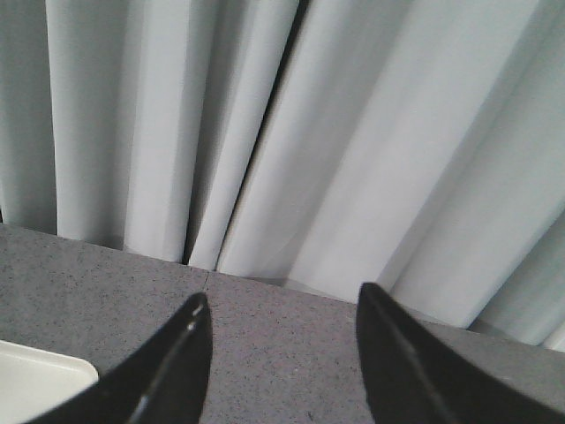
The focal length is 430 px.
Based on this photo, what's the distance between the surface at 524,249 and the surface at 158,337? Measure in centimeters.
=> 61.3
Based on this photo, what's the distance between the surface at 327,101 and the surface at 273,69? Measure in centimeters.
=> 7.4
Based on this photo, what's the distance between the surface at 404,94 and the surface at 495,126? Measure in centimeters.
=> 13.0
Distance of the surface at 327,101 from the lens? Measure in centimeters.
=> 50.9
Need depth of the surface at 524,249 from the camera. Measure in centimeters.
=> 58.8
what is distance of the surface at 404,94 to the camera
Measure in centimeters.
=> 51.4
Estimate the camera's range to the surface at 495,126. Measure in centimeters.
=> 54.5
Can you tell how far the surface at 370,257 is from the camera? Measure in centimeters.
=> 63.3
